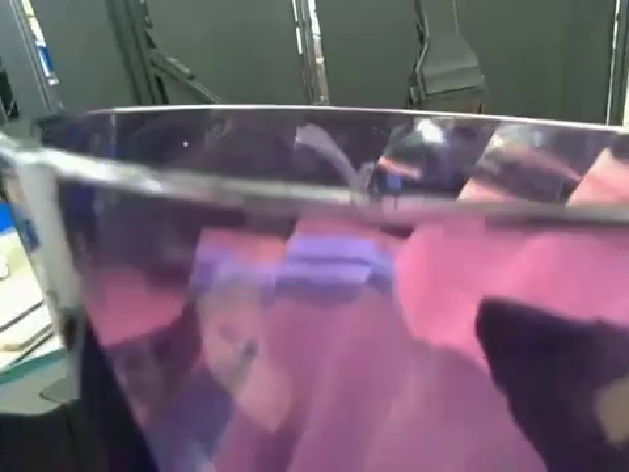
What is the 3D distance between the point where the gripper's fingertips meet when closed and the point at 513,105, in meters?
1.241

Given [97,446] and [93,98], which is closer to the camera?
[97,446]

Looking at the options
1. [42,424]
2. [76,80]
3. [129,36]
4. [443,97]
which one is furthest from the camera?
[76,80]

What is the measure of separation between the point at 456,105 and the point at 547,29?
0.868 meters

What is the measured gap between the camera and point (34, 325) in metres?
2.272

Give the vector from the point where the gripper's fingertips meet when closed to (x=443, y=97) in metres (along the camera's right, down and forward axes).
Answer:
(0.128, -0.169, 0.351)

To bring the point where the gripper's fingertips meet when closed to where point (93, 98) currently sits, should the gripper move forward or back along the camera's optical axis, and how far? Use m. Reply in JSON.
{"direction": "forward", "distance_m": 1.225}

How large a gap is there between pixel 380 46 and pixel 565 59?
48.9 cm

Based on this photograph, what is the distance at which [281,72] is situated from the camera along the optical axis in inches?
48.32

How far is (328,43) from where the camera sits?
3.892ft

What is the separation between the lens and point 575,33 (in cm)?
108.9

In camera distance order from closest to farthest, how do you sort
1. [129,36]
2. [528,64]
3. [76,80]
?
[129,36] → [528,64] → [76,80]

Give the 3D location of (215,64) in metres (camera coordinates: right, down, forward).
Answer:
(-0.287, -0.497, 1.239)

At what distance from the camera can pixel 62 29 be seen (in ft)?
4.198

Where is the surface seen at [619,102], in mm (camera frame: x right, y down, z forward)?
(828, -362, 1138)

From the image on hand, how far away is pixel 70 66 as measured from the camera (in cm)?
131.2

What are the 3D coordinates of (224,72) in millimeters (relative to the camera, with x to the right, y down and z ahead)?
(-262, -475, 1244)

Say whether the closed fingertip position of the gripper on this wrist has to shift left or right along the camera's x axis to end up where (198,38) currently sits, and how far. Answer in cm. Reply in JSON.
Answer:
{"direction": "left", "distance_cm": 34.3}

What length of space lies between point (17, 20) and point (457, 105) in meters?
1.477

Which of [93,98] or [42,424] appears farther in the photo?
[93,98]

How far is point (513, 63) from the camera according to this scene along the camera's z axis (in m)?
1.127

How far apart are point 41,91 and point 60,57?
164 mm

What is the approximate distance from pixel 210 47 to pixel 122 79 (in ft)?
2.520

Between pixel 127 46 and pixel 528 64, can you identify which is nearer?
pixel 127 46

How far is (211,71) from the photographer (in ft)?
4.089

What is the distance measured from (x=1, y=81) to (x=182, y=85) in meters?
0.281

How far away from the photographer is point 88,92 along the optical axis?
133.1 centimetres
